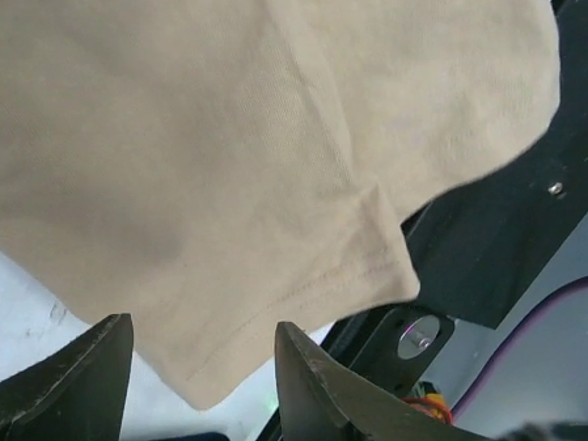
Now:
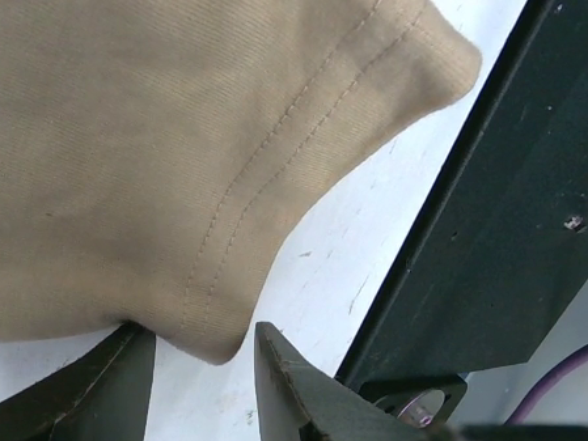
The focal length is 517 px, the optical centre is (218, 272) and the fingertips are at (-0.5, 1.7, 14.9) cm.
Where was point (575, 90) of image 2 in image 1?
[569, 79]
